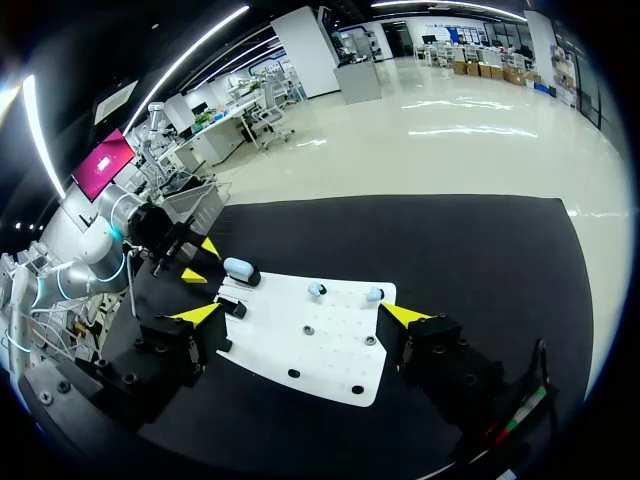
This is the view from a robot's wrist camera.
camera proximity the spot at pixel (175, 244) vs the spot at pixel (334, 344): the spot at pixel (334, 344)
shallower of the spot at pixel (452, 208) and the spot at pixel (282, 86): the spot at pixel (452, 208)
measured depth of the spot at pixel (272, 188): 221 centimeters
which nearer the spot at pixel (233, 113) or the spot at pixel (443, 349): the spot at pixel (443, 349)
